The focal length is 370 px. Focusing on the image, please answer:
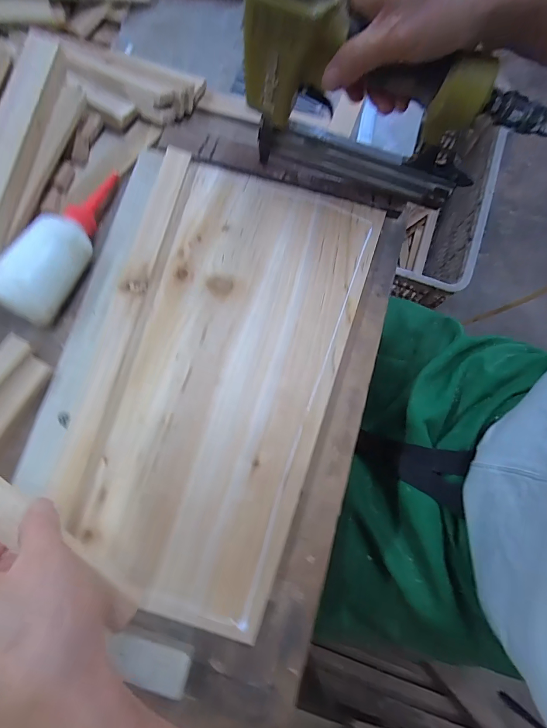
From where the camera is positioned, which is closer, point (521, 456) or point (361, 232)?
point (521, 456)

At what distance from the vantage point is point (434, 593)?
1.181ft

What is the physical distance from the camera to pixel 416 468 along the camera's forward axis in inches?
15.58

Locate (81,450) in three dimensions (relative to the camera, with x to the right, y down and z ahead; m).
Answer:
(-0.173, 0.078, 0.328)

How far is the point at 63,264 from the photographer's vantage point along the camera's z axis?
13.22 inches

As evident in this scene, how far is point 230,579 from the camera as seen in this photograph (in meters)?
0.312

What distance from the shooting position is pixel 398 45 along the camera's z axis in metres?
0.251

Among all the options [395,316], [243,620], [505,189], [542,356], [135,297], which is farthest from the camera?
[505,189]

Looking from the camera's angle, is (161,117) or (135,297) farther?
(161,117)

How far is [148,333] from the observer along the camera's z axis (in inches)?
13.91

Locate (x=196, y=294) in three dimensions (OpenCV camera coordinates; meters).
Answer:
(-0.078, -0.070, 0.368)

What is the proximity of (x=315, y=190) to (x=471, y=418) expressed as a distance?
30.2 cm

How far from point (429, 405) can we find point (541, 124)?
0.267 meters

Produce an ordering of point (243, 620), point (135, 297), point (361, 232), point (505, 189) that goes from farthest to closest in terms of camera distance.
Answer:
1. point (505, 189)
2. point (361, 232)
3. point (135, 297)
4. point (243, 620)

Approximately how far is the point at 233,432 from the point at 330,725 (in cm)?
49.6

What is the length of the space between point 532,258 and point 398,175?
1079mm

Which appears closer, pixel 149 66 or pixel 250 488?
pixel 250 488

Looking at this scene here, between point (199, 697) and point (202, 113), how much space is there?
0.581 metres

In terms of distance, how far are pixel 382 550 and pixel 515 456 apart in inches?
6.79

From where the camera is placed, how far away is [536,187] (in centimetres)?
121.4

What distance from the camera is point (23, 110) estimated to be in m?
0.341

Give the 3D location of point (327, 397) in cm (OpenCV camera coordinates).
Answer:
(5.2, 3.2, 35.2)

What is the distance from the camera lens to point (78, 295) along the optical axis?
0.370 metres
